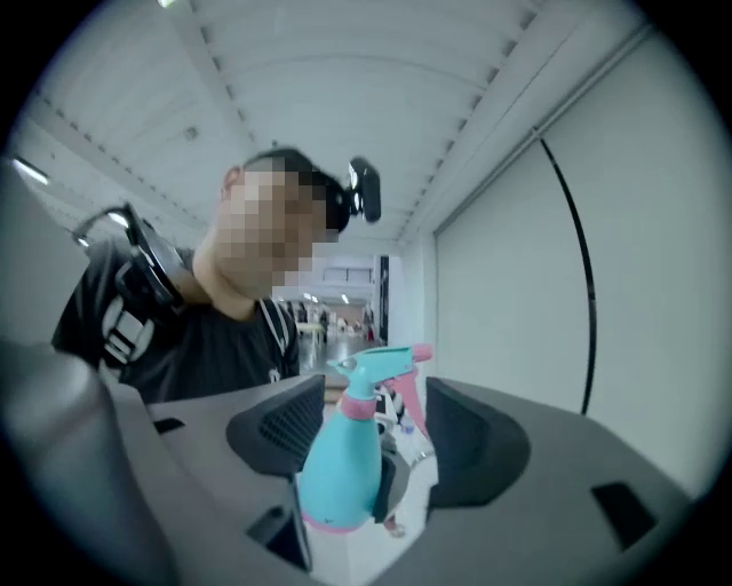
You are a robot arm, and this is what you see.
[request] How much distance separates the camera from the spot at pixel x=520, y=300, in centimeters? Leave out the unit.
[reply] 95.8
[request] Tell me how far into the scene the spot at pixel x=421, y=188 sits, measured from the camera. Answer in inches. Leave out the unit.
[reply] 74.6
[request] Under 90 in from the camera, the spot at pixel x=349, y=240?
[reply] No.
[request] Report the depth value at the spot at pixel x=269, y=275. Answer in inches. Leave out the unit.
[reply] 9.4
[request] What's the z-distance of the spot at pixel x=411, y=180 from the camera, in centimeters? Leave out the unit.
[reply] 177.4
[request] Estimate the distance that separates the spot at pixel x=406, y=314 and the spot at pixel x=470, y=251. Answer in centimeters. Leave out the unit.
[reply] 174.5
